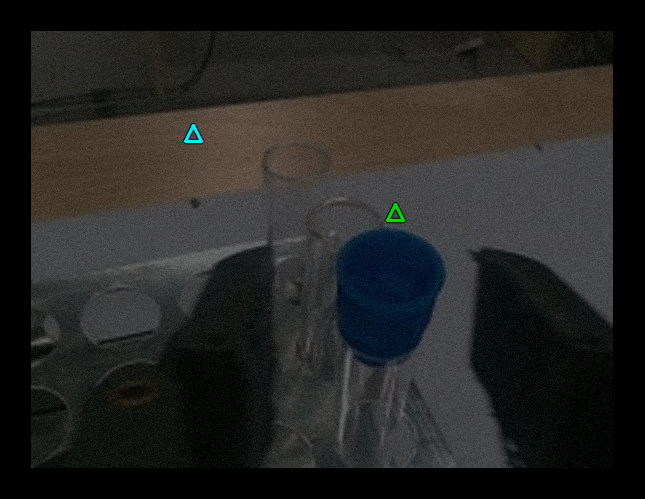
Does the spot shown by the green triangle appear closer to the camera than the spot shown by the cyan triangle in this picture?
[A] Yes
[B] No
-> [A] Yes
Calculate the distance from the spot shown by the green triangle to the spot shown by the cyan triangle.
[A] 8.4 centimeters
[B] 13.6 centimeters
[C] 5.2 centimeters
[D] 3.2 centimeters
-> [B] 13.6 centimeters
